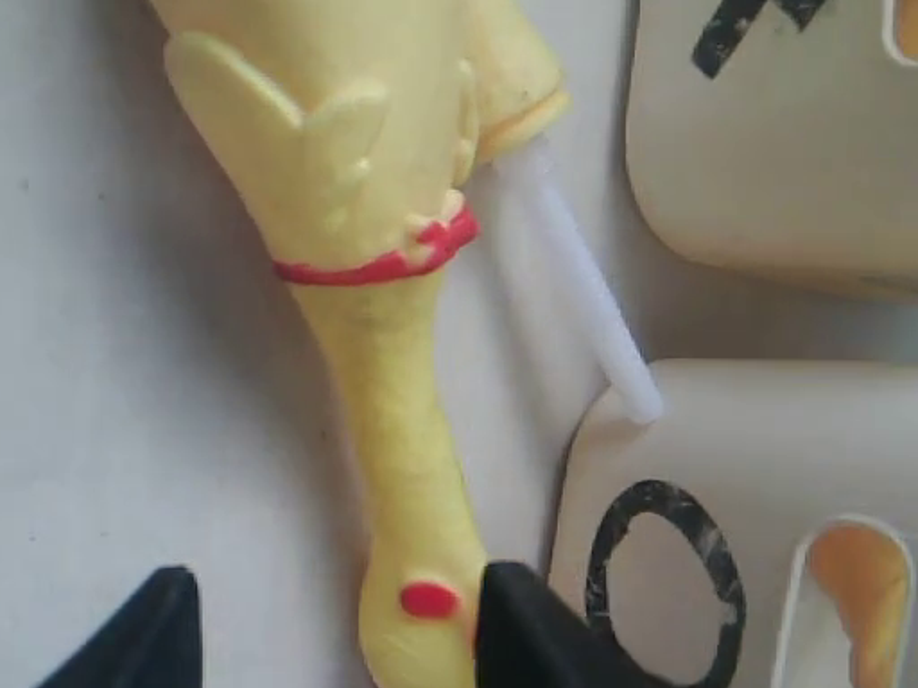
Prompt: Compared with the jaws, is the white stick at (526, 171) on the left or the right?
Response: Right!

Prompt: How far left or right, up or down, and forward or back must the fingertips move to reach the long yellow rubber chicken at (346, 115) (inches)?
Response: Go 0.1 inches right, 2.4 inches up and 3.3 inches forward.

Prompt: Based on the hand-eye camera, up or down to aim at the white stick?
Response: Up, in its own frame.

